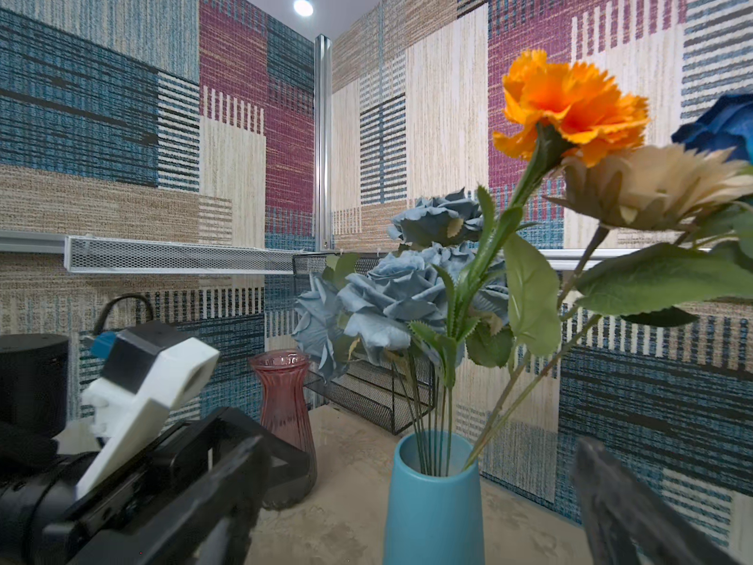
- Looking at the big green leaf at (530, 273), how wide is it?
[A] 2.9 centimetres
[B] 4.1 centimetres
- [A]
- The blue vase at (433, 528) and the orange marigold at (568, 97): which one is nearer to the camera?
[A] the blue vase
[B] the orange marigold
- [B]
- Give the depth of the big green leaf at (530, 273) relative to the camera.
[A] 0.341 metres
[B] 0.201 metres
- [B]
